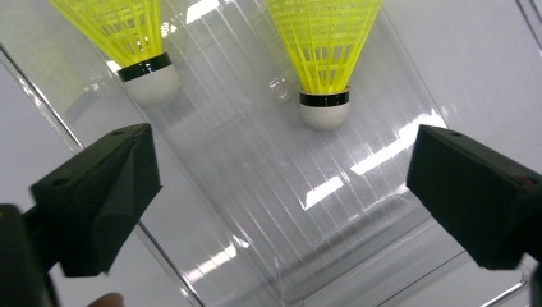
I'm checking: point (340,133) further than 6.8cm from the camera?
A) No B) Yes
B

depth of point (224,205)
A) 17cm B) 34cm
A

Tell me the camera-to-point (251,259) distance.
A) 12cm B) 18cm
B

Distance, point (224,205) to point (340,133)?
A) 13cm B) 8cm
B

